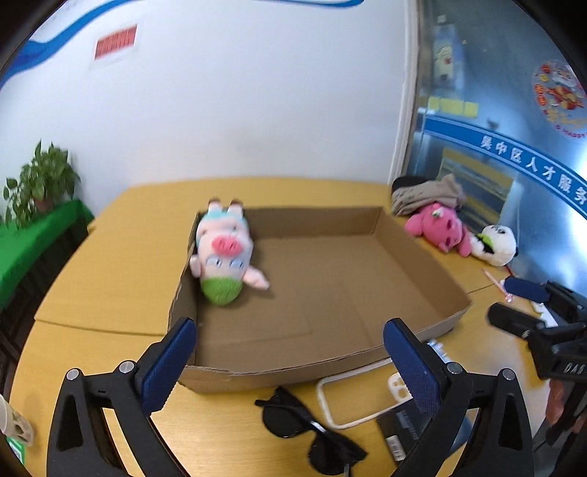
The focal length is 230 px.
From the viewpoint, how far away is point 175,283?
0.37m

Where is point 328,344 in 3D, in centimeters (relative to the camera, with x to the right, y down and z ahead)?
(5.4, 13.2, 30.2)

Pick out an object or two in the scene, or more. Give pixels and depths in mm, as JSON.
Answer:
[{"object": "shallow cardboard box", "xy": [415, 242], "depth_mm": 428}, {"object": "pink pig plush", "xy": [222, 257], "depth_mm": 315}]

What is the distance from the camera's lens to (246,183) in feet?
2.90

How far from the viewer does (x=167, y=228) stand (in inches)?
21.07

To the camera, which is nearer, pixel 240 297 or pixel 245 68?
pixel 240 297

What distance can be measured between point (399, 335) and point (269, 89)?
37.60 inches

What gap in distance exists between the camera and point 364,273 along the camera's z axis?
442 mm

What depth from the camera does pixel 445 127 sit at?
747mm

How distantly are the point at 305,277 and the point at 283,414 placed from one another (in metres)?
0.25

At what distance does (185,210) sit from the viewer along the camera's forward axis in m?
0.63

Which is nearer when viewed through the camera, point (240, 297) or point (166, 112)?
point (240, 297)

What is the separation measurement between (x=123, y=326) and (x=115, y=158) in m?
0.93

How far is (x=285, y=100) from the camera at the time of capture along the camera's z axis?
30.28 inches

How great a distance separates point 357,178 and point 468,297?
2.856 feet

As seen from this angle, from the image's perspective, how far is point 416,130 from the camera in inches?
35.92

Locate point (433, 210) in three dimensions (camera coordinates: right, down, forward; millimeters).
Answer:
(413, -121, 547)

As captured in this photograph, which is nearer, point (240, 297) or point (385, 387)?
point (385, 387)
